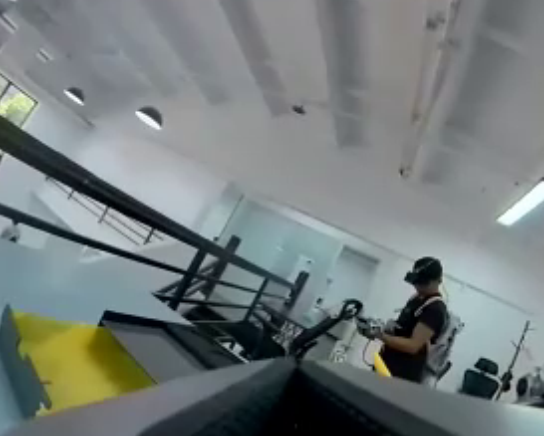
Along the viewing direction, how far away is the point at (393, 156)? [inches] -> 181.5 inches
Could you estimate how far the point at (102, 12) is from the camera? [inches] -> 156.8 inches
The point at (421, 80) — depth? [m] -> 2.652 meters
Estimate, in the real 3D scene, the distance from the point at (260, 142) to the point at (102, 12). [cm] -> 347.4 centimeters
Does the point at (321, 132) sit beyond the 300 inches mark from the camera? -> no
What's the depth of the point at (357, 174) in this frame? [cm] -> 478.6 centimeters
